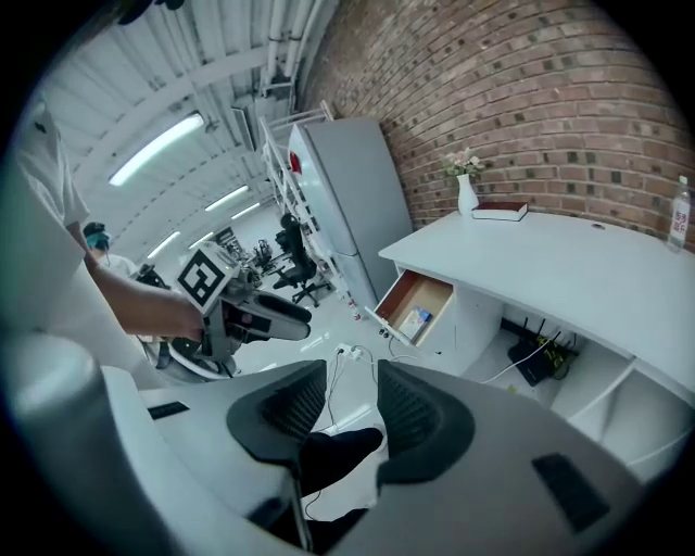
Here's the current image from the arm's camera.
farther one between the packet at (415, 320) and the spot at pixel (344, 415): the spot at pixel (344, 415)
the packet at (415, 320) distance from the spot at pixel (428, 193): 0.95 m
measured distance the spot at pixel (319, 295) to the spot at pixel (256, 215): 4.03 m
